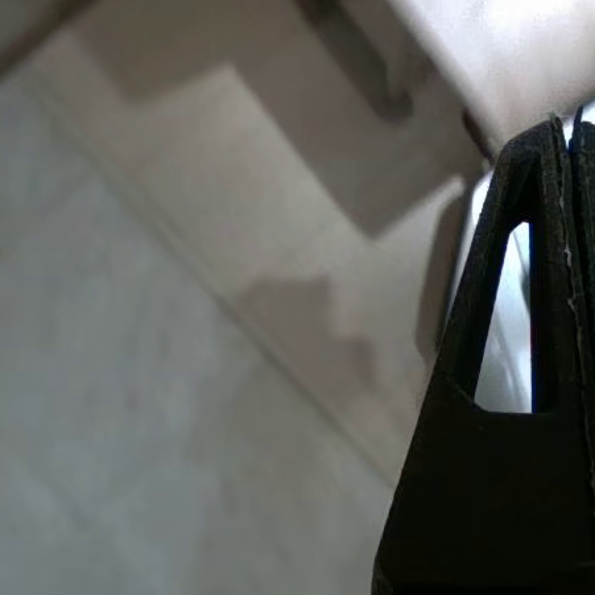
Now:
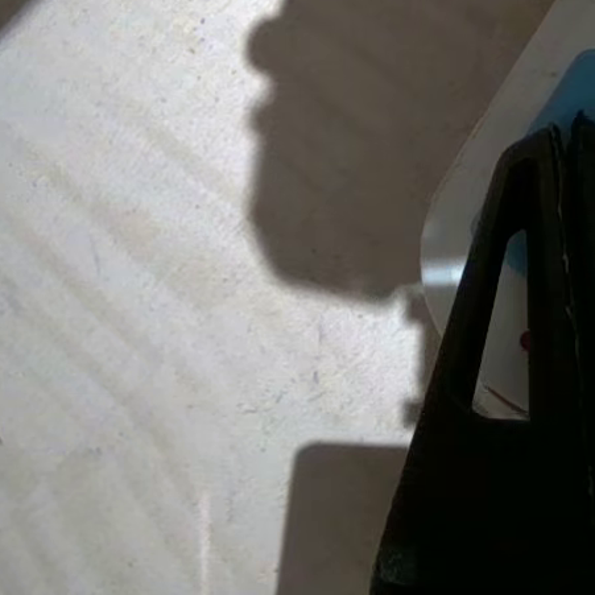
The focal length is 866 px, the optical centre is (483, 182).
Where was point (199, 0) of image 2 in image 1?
out of view
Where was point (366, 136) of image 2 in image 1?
out of view
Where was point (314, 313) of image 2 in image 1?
out of view
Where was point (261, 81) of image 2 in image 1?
out of view
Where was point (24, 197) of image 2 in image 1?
out of view
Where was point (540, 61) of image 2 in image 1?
out of view
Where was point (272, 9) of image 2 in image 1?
out of view
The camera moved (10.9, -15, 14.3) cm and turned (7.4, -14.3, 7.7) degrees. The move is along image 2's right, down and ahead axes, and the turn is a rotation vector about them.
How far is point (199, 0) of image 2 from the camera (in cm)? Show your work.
Match in image 1: out of view, so can't triangulate
Depth by eye ≈ 18.5 cm
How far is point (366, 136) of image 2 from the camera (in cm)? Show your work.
Match in image 1: out of view, so can't triangulate
Depth by eye ≈ 17.4 cm
